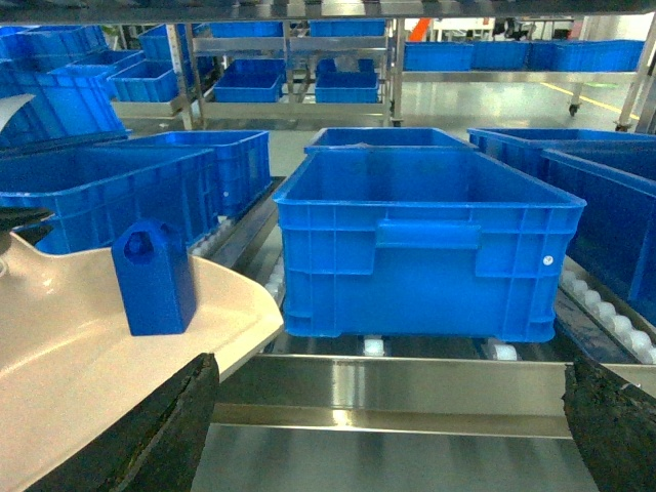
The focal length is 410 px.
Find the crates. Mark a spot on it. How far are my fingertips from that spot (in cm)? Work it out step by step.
Where the fingertips would meet: pixel (373, 347), depth: about 10.1 cm
Crates: pixel (425, 241), depth: about 40.6 cm
Ahead = object depth - fingertip depth = 40.6 - 10.1 = 30.5 cm
Right of the fingertips: about 7.9 cm
Down from the fingertips: about -3.7 cm
Straight-line distance = sqrt(ahead^2 + right^2 + down^2) = sqrt(30.5^2 + 7.9^2 + (-3.7)^2) = 31.7 cm
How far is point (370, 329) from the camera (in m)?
0.478
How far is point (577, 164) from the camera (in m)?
0.675
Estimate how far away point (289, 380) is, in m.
0.444
